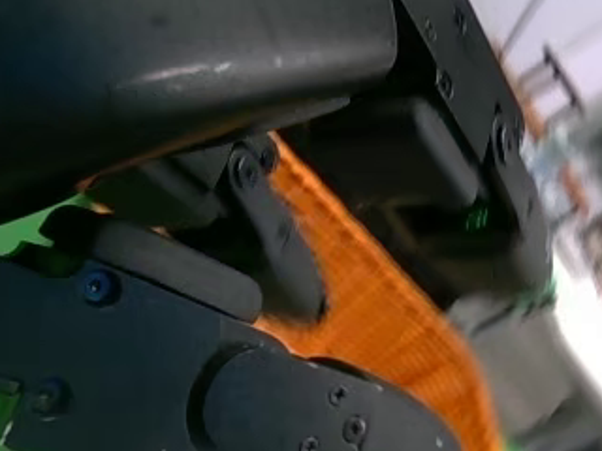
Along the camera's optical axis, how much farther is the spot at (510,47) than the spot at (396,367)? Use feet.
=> 4.7 ft.
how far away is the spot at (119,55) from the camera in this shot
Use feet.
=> 0.2 ft.
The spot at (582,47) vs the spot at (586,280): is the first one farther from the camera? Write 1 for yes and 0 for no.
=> 1
